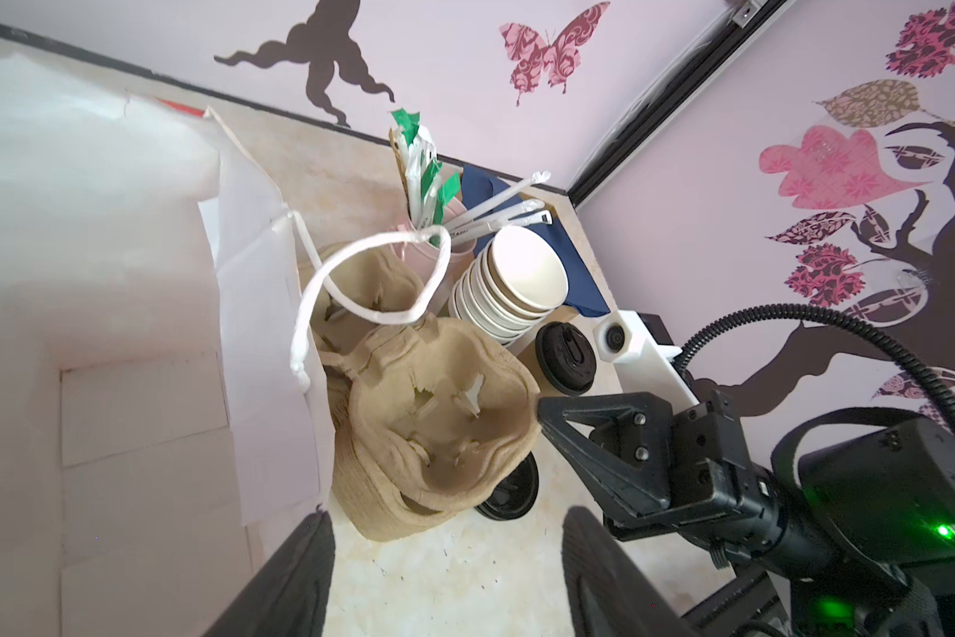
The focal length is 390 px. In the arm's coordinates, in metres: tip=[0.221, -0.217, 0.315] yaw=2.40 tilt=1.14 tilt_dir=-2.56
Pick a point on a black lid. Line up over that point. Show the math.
Black lid: pixel (563, 350)
Spot straight below the gripper: (267, 585)
Error right in the image ~ 0.266 m
Error up in the image ~ 0.223 m
Image right, in the arm's axes = (cos(yaw), sin(yaw)) = (cos(2.40), sin(2.40)) = (-0.737, 0.675)
Image up, in the arm's axes = (-sin(yaw), cos(yaw)) = (-0.675, -0.737)
Move = error right * image right + error up * image up = 0.266 * (-0.737, 0.675) + 0.223 * (-0.675, -0.737) = (-0.347, 0.015) m
Target = tip + move = (0.221, -0.217) + (-0.347, 0.015) = (-0.126, -0.202) m
Distance to move = sqrt((-0.347)**2 + 0.015**2) = 0.347 m
Already lined up (within 0.02 m)? 0.347 >= 0.02, so no
